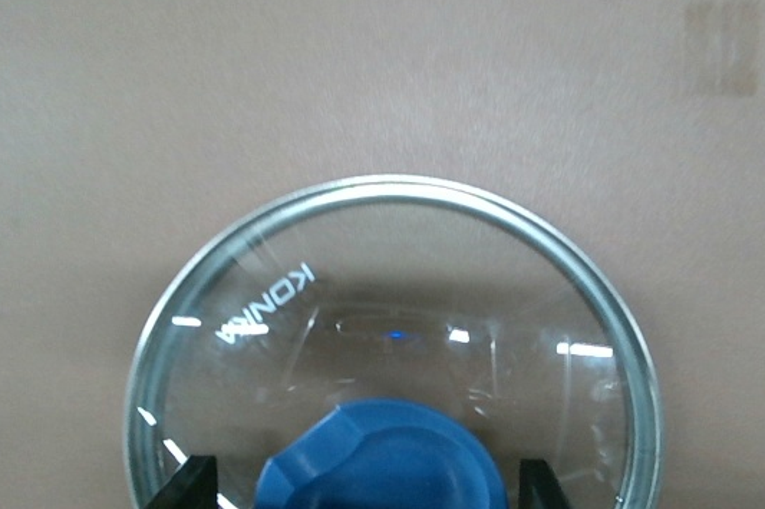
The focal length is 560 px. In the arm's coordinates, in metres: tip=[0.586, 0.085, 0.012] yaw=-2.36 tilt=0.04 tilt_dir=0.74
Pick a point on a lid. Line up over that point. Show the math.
Lid: at (424, 291)
Going straight down, the gripper lands at: (370, 473)
Offset right in the picture ~ 0.017 m
Offset up in the picture ~ 0.051 m
Picture right, in the arm's axes = (cos(yaw), sin(yaw)) = (cos(-2.36), sin(-2.36)) = (-0.710, -0.704)
Picture up, in the arm's axes = (-sin(yaw), cos(yaw)) = (0.704, -0.710)
Move = offset right * picture right + offset up * picture up = 0.017 * (-0.710, -0.704) + 0.051 * (0.704, -0.710) = (0.024, -0.048) m
Target = tip + move = (0.586, 0.085) + (0.024, -0.048) = (0.610, 0.037) m
Distance to move = sqrt(0.024**2 + (-0.048)**2) = 0.054 m
Lined up to begin with (within 0.02 m)? 0.054 >= 0.02, so no
